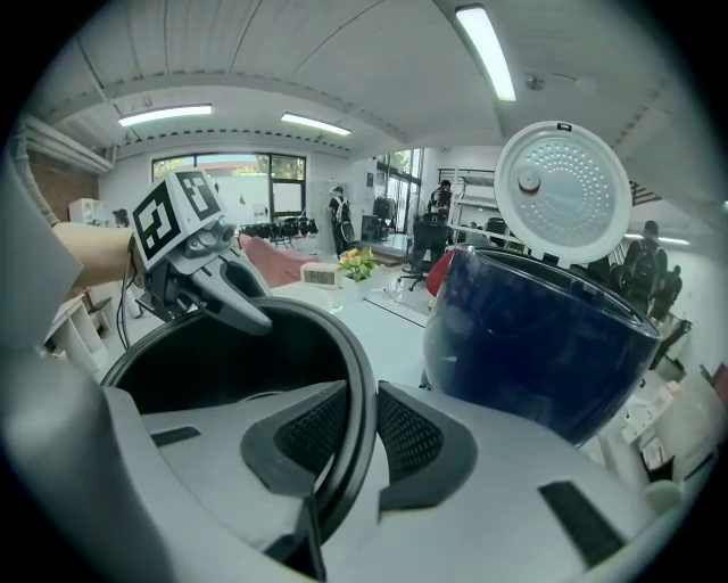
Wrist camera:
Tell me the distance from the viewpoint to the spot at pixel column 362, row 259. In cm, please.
roughly 46.1 cm
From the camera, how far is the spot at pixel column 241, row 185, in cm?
roughly 287.6 cm
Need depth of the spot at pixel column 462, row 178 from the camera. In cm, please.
roughly 231.6 cm
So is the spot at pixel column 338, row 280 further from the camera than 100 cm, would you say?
no
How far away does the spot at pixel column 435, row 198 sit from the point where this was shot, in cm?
roughly 295.9 cm
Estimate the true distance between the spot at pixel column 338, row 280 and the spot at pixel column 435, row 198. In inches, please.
roughly 133.1 in
